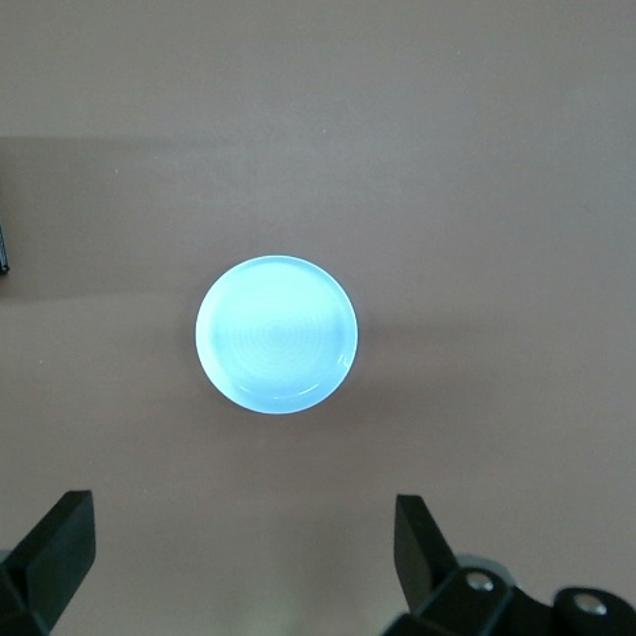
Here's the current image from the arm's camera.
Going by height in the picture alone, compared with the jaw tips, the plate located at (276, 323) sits higher.
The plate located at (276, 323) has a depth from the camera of 23.6 inches.
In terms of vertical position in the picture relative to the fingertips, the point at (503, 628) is further down.
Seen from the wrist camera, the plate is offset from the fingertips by 0.2 inches right.
